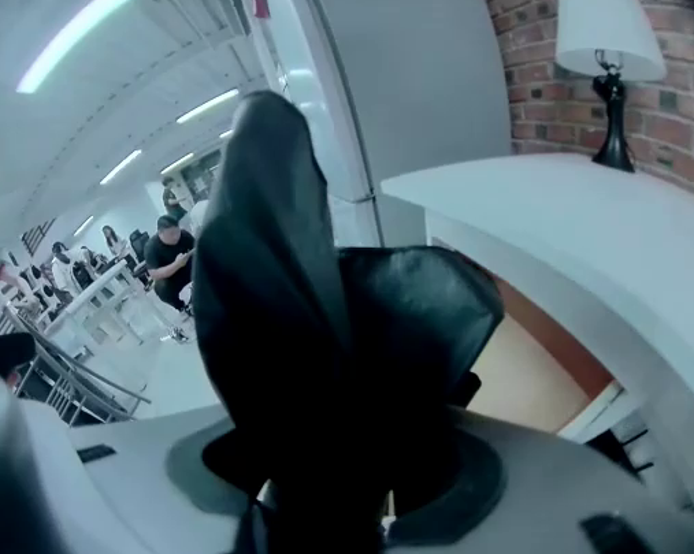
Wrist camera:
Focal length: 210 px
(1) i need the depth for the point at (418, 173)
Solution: ~11.4 in.
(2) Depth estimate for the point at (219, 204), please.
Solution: ~2.4 in.
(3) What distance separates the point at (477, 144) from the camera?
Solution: ~18.2 in.
